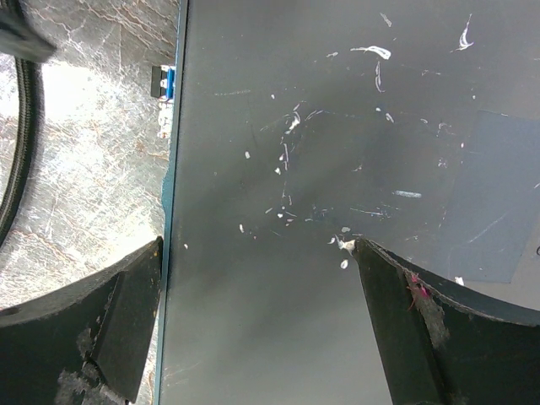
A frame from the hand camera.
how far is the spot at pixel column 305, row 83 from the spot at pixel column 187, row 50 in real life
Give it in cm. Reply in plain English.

About 4.5 centimeters apart.

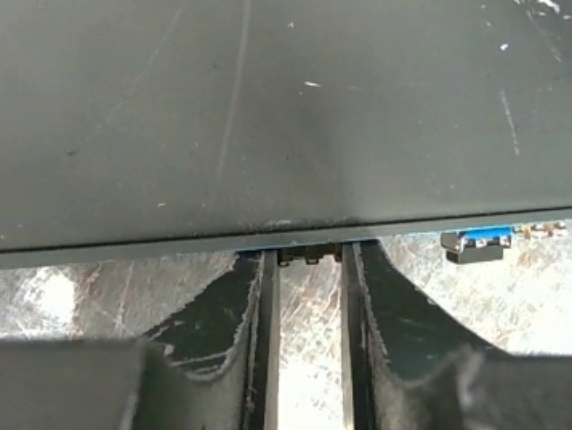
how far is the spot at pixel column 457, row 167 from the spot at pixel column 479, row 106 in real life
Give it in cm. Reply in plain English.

About 1.3 centimeters apart.

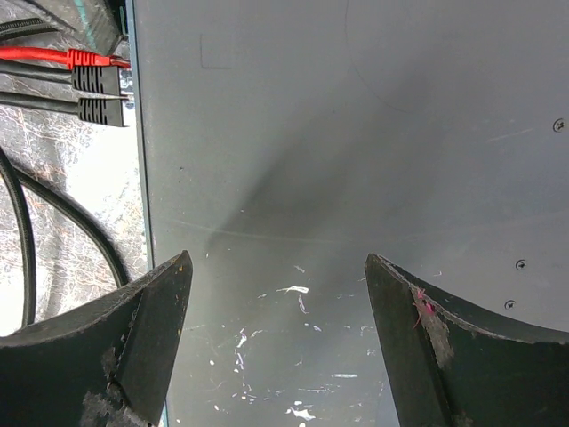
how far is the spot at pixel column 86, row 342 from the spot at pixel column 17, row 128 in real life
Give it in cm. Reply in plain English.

About 18.1 centimeters apart.

